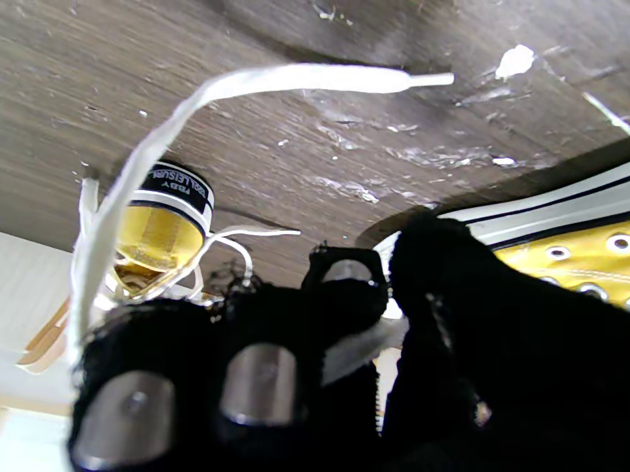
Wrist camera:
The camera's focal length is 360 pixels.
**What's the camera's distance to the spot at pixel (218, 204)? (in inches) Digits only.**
8.8

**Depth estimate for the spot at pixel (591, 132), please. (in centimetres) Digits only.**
15.4

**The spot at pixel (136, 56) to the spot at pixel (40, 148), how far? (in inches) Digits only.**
4.0

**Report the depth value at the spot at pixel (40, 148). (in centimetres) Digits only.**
19.0

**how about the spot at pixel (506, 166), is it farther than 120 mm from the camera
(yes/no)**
yes

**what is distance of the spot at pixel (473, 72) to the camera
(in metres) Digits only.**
0.135

